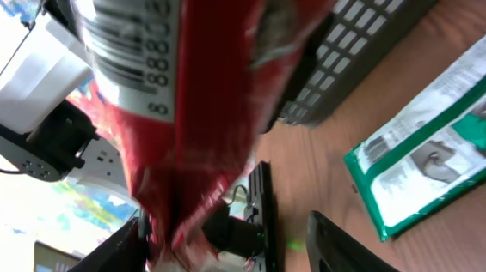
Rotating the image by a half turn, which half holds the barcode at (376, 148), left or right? Left
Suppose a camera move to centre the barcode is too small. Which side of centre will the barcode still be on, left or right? Right
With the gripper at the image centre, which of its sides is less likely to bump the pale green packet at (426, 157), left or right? Left
